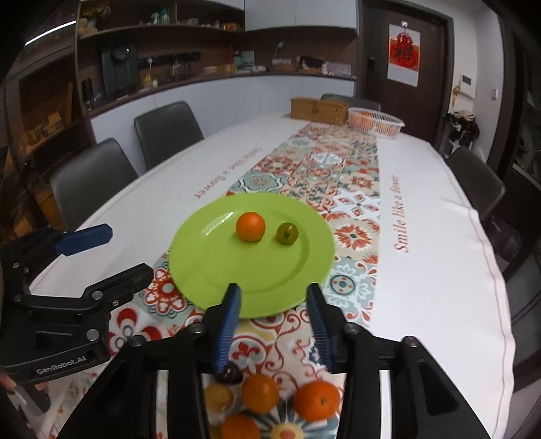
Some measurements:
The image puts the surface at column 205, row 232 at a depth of 29.8 centimeters.
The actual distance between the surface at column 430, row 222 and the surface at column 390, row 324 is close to 24.8 centimeters.
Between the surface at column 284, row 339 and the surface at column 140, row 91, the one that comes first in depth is the surface at column 284, row 339.
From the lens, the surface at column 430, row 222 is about 32.2 centimeters away.
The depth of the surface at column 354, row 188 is 40.3 centimeters.
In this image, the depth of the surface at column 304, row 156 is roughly 51.7 centimeters.
